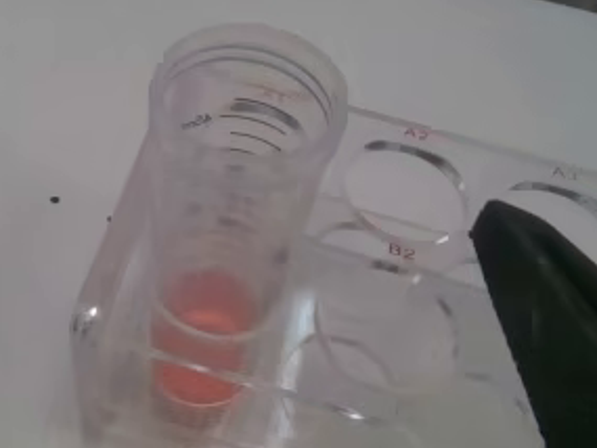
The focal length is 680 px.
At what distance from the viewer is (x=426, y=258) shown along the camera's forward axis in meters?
0.184

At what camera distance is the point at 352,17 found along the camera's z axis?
0.304 m

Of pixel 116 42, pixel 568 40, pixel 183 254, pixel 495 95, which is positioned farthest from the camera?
pixel 568 40

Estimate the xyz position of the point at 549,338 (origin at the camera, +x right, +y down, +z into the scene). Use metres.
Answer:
(0.036, 0.017, 0.108)

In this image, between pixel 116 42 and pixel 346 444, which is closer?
pixel 346 444

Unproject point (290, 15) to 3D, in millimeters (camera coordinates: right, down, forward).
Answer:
(-5, -88, 297)

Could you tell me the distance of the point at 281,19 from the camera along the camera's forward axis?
0.964 ft

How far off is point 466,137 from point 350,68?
0.171 feet

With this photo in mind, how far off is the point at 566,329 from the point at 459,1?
0.250 meters

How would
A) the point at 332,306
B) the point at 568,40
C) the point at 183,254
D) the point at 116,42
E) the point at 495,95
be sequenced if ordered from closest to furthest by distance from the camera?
the point at 183,254, the point at 332,306, the point at 116,42, the point at 495,95, the point at 568,40

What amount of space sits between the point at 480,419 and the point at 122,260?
0.119 m

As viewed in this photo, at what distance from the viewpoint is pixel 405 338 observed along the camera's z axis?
19.6 centimetres

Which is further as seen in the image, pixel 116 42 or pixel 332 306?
pixel 116 42

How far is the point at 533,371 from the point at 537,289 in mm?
12

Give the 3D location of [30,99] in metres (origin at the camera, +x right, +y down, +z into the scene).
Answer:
(-0.099, -0.047, 0.240)

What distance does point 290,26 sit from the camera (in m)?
0.293

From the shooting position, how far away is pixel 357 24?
302 mm

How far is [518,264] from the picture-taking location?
0.118 m

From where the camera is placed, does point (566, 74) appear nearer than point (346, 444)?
No

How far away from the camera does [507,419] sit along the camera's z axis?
8.20 inches

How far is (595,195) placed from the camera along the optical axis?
184 mm

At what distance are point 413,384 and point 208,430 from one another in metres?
0.060

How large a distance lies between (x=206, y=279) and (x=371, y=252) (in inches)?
2.03
